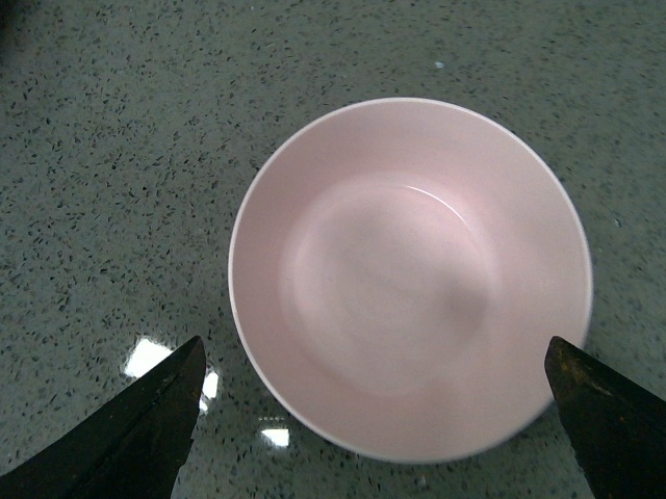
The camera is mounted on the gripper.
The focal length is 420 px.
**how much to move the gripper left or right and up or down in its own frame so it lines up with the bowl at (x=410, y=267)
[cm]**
Right: 2.5 cm; down: 2.4 cm.

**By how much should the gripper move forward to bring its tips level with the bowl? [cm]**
7.5 cm.

